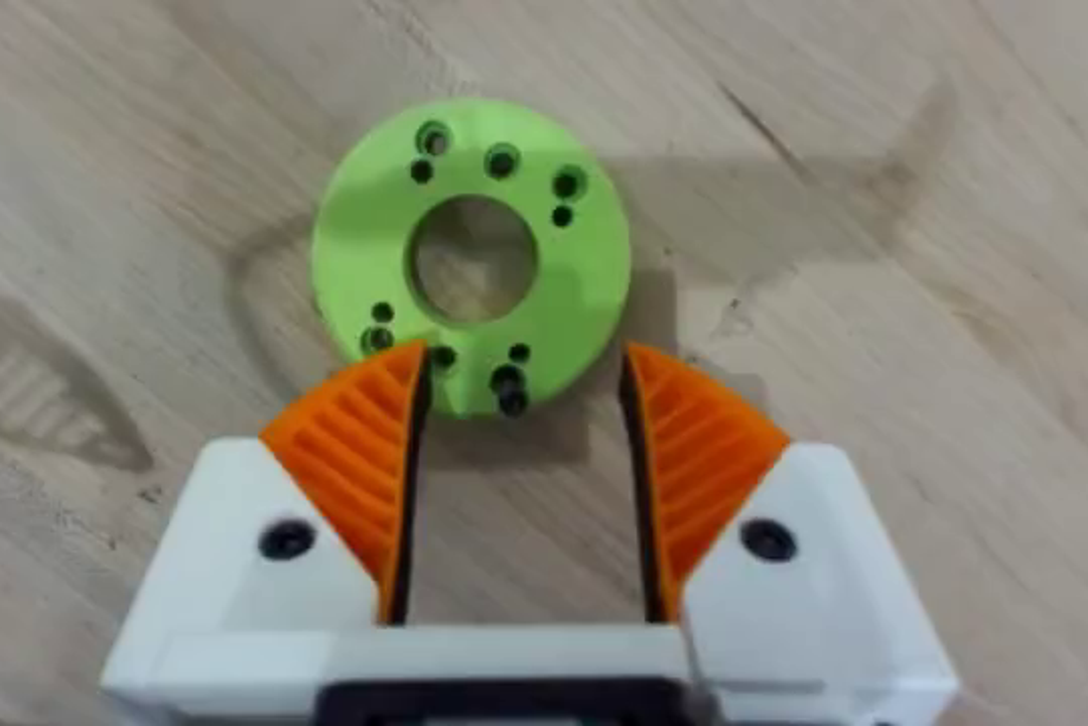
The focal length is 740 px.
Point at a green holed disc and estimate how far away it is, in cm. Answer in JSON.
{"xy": [462, 148], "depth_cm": 21.3}
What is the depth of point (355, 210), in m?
0.205
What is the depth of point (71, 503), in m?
0.230
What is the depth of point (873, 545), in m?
0.113
